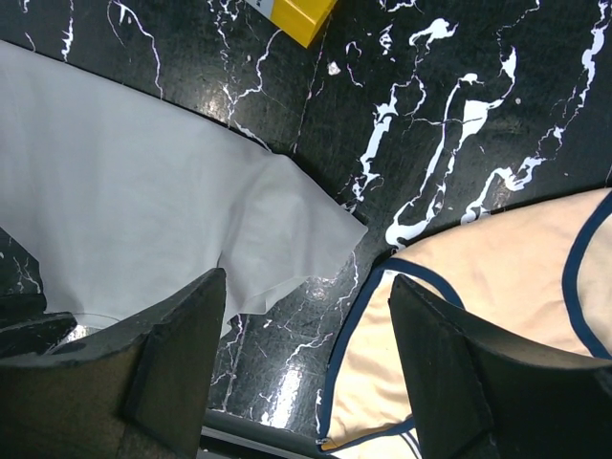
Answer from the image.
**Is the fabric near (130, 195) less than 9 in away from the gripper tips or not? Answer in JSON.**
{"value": true}

